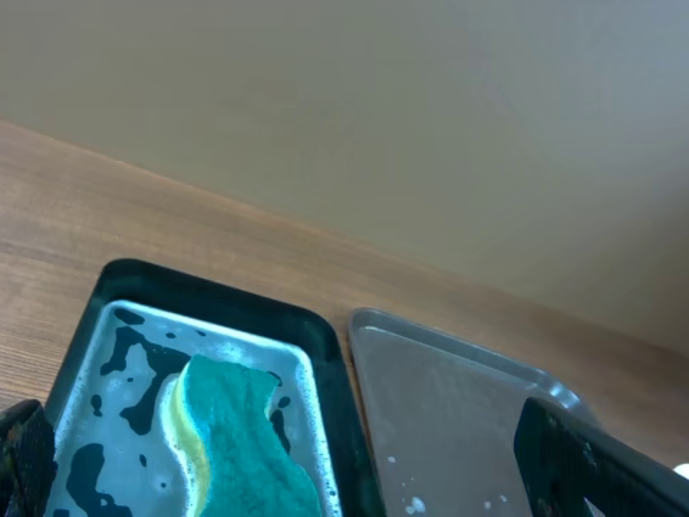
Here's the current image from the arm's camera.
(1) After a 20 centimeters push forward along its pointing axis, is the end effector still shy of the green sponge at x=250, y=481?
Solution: No
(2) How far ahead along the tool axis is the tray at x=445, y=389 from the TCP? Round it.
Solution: The gripper's remaining advance to be level with the tray at x=445, y=389 is 0.28 meters.
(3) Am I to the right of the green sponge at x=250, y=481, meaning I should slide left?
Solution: Yes
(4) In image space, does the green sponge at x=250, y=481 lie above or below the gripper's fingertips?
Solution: The green sponge at x=250, y=481 appears below the gripper's fingertips in the photo.
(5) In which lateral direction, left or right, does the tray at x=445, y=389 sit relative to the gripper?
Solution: The lateral correction needed for the tray at x=445, y=389 is to the right.
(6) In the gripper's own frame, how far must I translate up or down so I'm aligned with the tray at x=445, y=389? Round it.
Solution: The up/down move of the end effector in its own frame that lines it up with the tray at x=445, y=389 is 0.24 meters down.
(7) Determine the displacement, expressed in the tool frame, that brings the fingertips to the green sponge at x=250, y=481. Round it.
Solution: Using the gripper's own axes, the move from the fingertips to the green sponge at x=250, y=481 is 0.02 meters left, 0.14 meters down and 0.10 meters forward.
